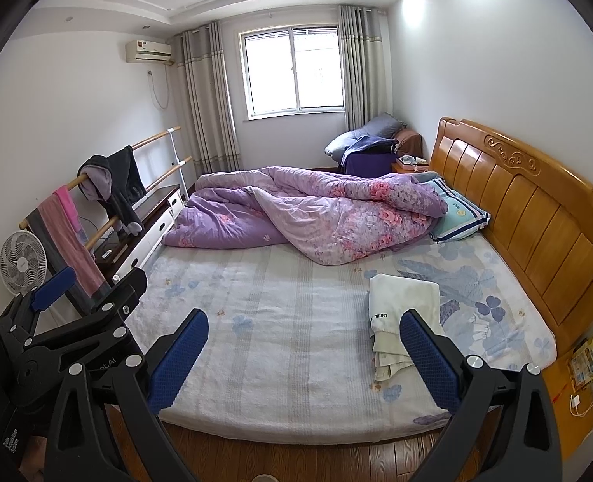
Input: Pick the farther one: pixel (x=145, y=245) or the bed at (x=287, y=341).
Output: Pixel (x=145, y=245).
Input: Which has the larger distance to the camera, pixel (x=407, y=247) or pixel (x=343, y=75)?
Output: Pixel (x=343, y=75).
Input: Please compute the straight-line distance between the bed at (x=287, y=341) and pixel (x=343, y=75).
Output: 322.8 cm.
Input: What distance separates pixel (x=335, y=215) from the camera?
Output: 121.7 cm.
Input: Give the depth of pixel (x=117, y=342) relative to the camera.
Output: 7.7 cm.
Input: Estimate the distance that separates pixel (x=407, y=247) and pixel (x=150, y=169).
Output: 289.8 cm.
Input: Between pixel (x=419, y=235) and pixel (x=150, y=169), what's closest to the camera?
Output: Pixel (x=419, y=235).
